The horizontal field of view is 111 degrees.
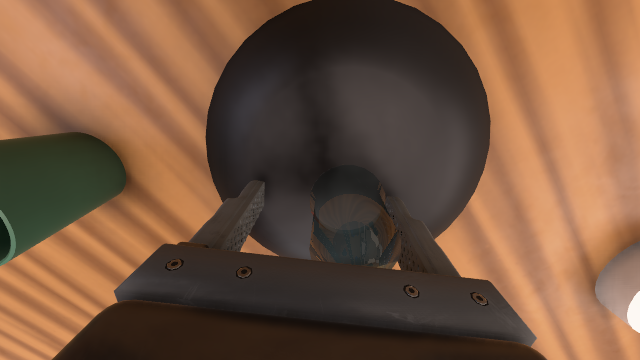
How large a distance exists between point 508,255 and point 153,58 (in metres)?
0.337

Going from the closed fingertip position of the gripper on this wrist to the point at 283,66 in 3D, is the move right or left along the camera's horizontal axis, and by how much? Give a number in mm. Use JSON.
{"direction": "left", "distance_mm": 26}

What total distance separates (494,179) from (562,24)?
0.107m

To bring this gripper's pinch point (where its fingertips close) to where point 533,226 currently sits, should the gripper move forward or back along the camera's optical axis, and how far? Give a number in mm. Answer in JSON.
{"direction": "forward", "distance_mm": 35}

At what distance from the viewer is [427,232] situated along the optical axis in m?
0.121

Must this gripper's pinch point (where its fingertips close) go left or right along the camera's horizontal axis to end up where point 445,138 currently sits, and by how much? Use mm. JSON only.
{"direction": "right", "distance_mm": 81}

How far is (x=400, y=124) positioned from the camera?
14.8cm

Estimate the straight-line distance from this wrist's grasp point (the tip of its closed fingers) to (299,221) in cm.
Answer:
3.2

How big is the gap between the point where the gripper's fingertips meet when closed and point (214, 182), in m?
0.098

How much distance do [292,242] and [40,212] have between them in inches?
6.12

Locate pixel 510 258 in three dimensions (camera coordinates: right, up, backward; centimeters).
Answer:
(18.0, -7.4, -21.2)

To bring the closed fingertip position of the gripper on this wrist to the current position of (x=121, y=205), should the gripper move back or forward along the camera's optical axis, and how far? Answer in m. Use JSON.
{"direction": "forward", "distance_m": 0.042}

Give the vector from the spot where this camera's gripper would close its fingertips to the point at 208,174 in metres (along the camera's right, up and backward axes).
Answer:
(-0.098, 0.020, -0.027)

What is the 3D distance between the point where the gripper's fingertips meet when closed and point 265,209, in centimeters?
4.9

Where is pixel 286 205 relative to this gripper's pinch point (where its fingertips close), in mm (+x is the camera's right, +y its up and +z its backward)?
(-29, -5, -12)

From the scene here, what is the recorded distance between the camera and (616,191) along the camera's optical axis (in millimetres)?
182

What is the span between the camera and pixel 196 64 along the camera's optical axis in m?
0.158

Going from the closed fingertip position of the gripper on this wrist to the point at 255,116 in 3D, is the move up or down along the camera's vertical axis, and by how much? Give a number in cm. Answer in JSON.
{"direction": "up", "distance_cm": 5.8}

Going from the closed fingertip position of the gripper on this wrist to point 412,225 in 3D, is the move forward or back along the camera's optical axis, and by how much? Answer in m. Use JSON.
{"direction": "back", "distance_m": 0.038}

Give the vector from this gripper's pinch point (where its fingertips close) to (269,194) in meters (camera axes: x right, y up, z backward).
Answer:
(-0.042, 0.004, -0.008)
